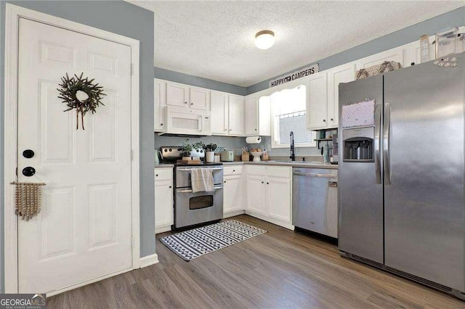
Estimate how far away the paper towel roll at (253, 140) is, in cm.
441.0
